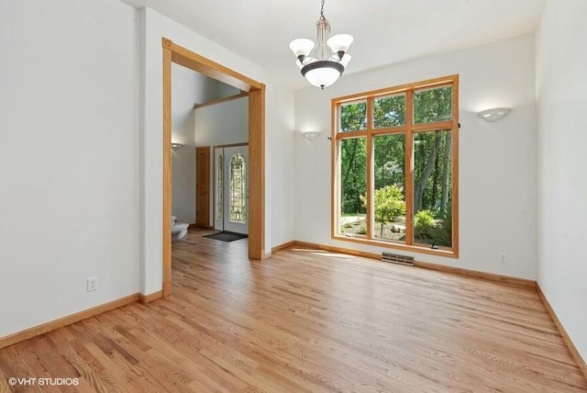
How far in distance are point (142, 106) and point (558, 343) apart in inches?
166

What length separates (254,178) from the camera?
453 centimetres

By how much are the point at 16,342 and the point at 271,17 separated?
12.0ft

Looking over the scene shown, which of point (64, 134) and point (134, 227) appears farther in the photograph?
point (134, 227)

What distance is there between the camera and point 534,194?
3.36 meters

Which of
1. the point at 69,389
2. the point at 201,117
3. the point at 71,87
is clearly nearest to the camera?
the point at 69,389

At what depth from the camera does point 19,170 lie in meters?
2.15

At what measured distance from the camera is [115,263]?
2746 mm

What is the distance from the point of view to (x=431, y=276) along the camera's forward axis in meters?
3.74

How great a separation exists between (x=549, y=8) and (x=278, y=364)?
12.8 feet

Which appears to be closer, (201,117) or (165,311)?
(165,311)

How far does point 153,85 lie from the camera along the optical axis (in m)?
2.91

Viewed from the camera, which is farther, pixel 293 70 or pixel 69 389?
pixel 293 70

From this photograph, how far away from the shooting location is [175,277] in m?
3.63

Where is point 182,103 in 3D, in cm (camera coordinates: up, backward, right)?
(255, -769, -303)

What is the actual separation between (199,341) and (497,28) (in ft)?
14.7

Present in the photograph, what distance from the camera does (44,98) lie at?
89.4 inches

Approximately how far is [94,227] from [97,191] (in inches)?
13.0

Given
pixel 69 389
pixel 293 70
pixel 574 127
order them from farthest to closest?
pixel 293 70 → pixel 574 127 → pixel 69 389

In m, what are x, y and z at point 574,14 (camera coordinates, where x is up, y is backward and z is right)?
(1.29, -1.99, 1.99)

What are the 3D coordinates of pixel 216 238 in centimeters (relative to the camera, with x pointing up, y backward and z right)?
(-94, -629, -172)

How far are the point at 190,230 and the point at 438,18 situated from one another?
21.3 ft

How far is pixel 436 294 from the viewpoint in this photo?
125 inches
